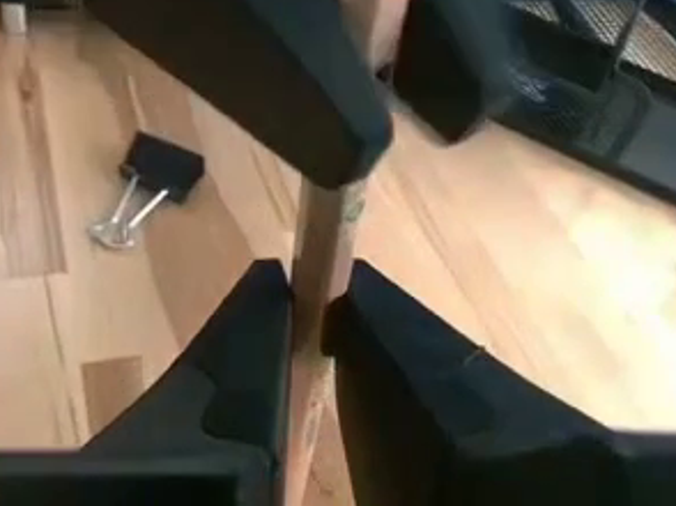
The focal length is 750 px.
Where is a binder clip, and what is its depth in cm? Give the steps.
Position in the image: (164, 169)
Edge pixels: (121, 249), (173, 146)
Size in the image = √((173 − 121)² + (249 − 146)²) = 115 px
True size ≈ 5.0 cm
Distance = focal length × true size / size in the image = 750 × 5.0 / 115 = 32.6 cm
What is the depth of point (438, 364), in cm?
7.2
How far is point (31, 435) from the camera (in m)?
0.23
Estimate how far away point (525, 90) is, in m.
0.38
